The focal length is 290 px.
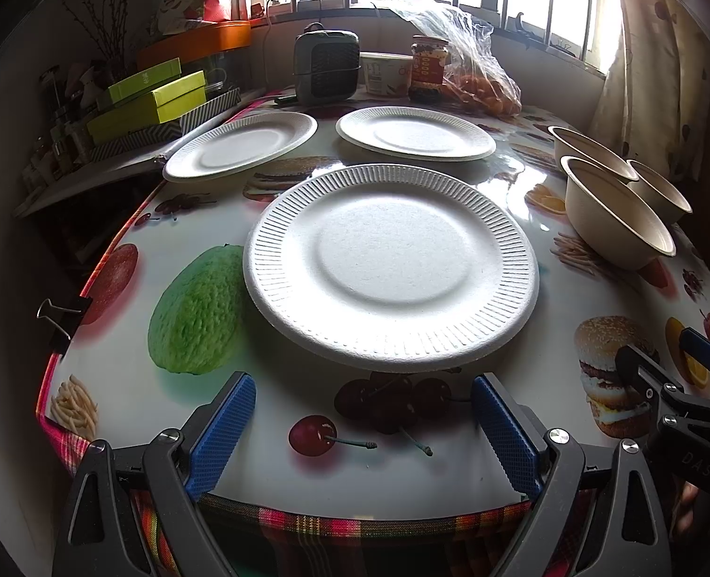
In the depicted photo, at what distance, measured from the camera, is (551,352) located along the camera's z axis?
0.406ft

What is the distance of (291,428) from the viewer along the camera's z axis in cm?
10.6

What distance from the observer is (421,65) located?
38.9 cm

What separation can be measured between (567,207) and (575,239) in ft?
0.10

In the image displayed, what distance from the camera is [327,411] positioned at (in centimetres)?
11.1

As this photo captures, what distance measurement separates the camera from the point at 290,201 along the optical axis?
0.19m

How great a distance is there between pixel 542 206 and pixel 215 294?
0.27 m

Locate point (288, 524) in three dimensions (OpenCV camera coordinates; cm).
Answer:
(-2.6, 8.9, 8.1)

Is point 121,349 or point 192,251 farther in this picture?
point 192,251

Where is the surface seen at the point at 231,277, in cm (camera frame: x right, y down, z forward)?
(-7.4, -0.7, 16.1)

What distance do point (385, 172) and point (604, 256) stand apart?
18.9 centimetres

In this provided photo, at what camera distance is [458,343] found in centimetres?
11.9

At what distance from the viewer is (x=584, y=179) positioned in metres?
0.20

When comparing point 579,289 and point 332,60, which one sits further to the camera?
point 332,60

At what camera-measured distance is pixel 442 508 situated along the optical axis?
0.272ft

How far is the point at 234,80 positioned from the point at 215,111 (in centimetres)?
21.6

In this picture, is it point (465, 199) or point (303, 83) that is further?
point (303, 83)

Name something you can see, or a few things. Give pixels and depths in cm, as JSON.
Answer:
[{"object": "tub", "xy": [386, 73], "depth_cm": 43.2}, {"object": "small grey heater", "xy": [327, 67], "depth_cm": 35.9}, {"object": "jar", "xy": [427, 75], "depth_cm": 39.9}]
